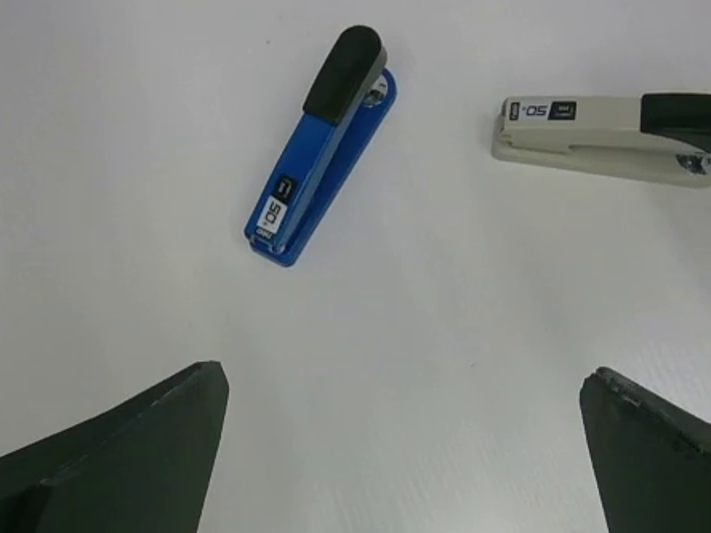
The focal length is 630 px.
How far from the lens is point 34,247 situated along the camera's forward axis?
1.414ft

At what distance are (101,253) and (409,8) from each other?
27.3cm

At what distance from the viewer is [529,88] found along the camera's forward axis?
16.90 inches

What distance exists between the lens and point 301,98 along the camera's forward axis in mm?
443

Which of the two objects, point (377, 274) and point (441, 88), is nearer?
point (377, 274)

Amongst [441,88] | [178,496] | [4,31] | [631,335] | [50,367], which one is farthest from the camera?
[4,31]

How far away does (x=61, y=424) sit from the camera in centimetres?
39.5

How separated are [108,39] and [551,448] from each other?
41.7 cm

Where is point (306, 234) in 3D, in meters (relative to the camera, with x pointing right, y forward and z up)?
(-0.031, 0.408, 0.020)

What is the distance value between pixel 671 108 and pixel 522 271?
129 mm

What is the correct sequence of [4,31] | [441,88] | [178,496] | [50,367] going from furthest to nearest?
[4,31] > [441,88] > [50,367] > [178,496]

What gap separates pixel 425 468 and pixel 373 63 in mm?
244

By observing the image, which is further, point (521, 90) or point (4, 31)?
point (4, 31)

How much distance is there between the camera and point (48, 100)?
462 millimetres

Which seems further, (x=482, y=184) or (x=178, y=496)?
(x=482, y=184)

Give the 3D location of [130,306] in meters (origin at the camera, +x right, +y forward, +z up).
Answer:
(-0.145, 0.413, -0.026)

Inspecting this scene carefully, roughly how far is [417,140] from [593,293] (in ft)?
0.506

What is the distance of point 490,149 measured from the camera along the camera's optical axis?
0.419m

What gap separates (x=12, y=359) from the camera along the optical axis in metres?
0.410

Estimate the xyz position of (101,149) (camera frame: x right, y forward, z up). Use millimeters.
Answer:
(-174, 447, 80)

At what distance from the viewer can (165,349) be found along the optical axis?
40.2cm

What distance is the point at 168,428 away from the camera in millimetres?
117

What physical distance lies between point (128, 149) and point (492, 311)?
0.270 metres
